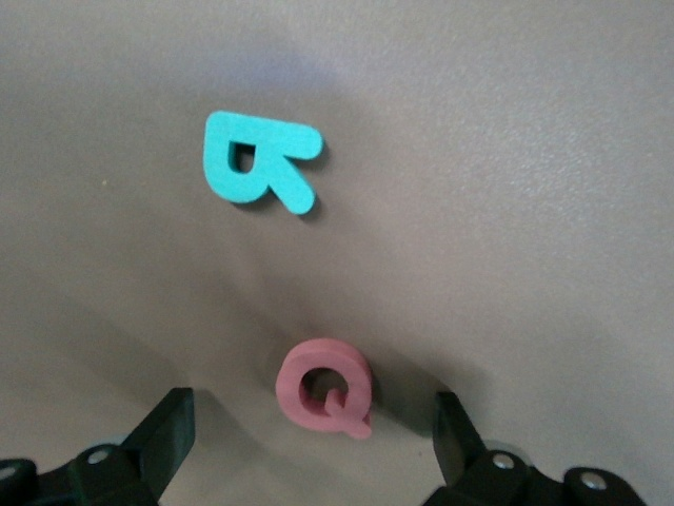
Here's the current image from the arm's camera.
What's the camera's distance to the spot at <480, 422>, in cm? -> 14.1 centimeters.
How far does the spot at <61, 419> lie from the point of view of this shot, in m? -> 0.154 meters.
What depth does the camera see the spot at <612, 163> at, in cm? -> 11.7 centimeters.
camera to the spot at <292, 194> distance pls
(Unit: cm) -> 11.8 centimeters.
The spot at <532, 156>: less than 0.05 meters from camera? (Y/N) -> N.
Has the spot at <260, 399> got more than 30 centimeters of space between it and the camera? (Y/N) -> N.
